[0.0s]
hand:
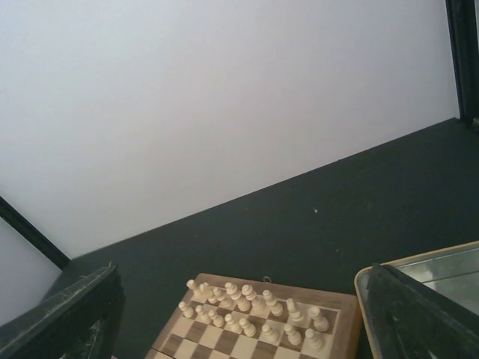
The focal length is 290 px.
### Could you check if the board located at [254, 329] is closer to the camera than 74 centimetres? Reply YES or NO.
YES.

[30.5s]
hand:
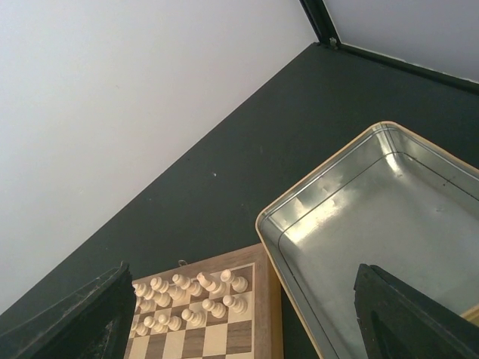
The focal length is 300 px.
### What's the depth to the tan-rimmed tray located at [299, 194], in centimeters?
33.6 centimetres.

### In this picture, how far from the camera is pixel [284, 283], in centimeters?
26.2 centimetres.

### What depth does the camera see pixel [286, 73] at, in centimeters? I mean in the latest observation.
61.0 centimetres.

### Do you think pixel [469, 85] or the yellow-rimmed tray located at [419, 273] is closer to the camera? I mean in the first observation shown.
The yellow-rimmed tray located at [419, 273].

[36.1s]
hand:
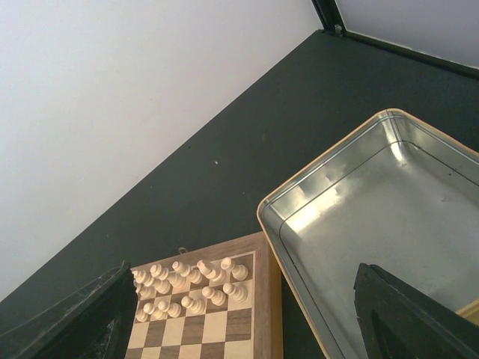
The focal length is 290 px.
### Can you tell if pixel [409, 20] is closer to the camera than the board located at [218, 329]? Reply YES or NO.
NO.

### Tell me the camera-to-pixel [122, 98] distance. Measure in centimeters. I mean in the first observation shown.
66.4 centimetres.

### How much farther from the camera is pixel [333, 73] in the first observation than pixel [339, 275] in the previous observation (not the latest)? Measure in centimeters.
29.2 centimetres.

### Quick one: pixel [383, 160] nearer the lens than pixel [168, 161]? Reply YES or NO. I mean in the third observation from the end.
YES.

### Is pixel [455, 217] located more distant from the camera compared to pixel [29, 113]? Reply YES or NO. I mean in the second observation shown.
NO.

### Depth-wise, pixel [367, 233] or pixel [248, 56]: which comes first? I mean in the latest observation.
Pixel [367, 233].

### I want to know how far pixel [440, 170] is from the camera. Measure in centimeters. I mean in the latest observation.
28.4 centimetres.

